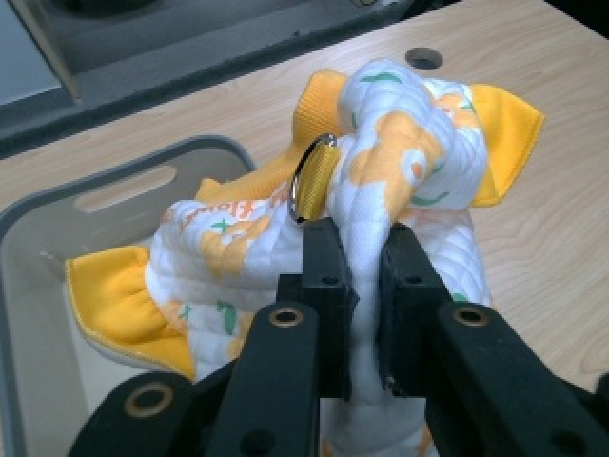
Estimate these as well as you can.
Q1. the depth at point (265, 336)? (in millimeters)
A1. About 67 mm

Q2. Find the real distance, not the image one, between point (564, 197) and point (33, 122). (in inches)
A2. About 57.4 in

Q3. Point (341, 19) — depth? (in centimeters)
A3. About 162.6 cm

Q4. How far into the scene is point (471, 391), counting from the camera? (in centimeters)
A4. About 5.7 cm

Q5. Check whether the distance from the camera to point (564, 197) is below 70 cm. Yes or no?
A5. Yes

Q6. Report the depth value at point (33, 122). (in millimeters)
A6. About 1303 mm

